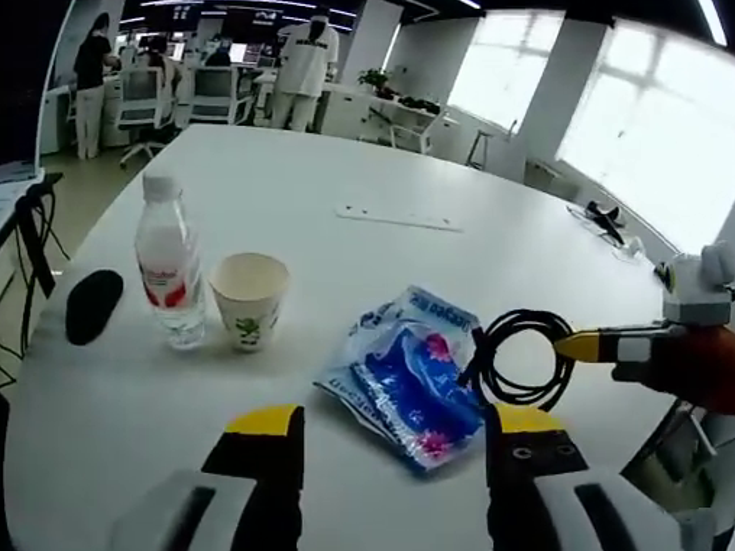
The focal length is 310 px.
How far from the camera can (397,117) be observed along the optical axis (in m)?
3.28

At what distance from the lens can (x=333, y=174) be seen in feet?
2.33

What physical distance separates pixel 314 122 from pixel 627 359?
10.923 feet

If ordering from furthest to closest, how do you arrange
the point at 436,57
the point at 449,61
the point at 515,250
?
1. the point at 436,57
2. the point at 449,61
3. the point at 515,250

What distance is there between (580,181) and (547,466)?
116.37 inches

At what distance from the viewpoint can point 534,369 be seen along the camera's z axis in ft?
1.18

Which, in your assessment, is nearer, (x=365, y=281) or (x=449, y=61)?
(x=365, y=281)

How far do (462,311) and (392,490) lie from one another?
0.24 meters

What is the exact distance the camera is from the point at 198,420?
21.3 cm

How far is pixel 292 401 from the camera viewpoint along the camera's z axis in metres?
0.26

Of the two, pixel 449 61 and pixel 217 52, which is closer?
pixel 217 52

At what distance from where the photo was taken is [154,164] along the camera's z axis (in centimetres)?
54.8

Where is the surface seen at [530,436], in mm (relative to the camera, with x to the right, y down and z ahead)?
(50, 51, 76)

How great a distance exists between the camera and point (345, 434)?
9.60 inches

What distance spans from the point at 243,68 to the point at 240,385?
320.4 cm

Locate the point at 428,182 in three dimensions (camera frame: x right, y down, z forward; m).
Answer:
(0.178, -0.274, 0.859)

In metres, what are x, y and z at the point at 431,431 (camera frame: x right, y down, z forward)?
(0.056, 0.143, 0.248)

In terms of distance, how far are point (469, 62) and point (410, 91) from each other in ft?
5.33

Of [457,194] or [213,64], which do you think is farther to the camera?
[213,64]

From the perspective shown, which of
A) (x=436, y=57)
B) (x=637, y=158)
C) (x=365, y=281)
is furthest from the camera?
(x=436, y=57)

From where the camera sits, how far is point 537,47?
2438 millimetres

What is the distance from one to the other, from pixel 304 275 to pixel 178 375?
0.21 m

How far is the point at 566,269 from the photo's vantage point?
2.166 ft
